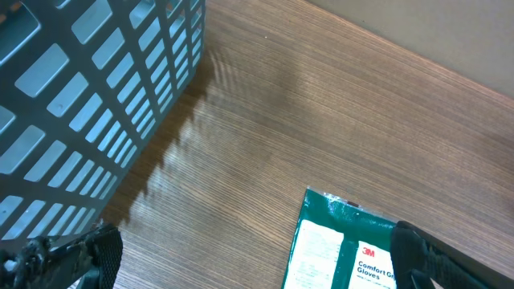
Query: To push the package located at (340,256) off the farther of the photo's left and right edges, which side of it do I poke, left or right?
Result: Right
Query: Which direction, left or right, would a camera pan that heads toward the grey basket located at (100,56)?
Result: Left
